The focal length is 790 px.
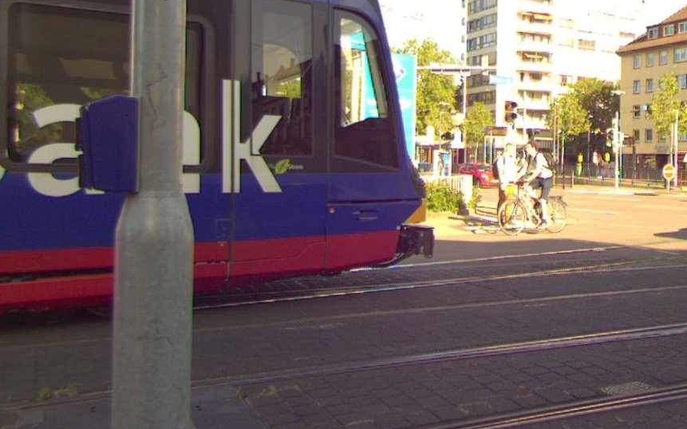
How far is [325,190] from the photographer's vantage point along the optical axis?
7499mm

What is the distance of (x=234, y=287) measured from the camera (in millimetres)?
8258

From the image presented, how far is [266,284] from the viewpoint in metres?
8.33

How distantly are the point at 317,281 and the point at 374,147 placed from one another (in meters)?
1.70

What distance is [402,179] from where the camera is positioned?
26.2ft

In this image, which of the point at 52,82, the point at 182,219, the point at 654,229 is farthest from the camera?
the point at 654,229

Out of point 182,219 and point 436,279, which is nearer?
point 182,219

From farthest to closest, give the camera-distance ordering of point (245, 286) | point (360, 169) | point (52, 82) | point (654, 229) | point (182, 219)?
point (654, 229) → point (245, 286) → point (360, 169) → point (182, 219) → point (52, 82)

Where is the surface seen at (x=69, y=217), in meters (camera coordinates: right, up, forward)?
(-2.06, 0.00, 6.60)

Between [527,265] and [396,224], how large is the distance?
8.70 feet

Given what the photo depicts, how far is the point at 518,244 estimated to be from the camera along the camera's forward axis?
1224cm

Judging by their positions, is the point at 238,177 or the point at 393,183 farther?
the point at 393,183

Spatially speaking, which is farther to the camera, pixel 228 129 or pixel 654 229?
pixel 654 229

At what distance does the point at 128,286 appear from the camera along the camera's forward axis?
6845 millimetres

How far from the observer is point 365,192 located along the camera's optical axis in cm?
772

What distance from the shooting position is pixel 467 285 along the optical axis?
26.6ft

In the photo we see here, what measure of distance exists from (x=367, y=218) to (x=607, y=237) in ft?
22.3

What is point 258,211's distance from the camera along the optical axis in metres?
7.18

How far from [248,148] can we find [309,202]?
2.40 feet

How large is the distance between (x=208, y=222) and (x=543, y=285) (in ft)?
11.2

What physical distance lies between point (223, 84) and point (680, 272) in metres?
5.81

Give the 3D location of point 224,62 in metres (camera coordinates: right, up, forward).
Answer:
(-1.34, 1.70, 9.42)

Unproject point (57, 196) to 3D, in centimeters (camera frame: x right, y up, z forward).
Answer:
(-213, 15, 654)
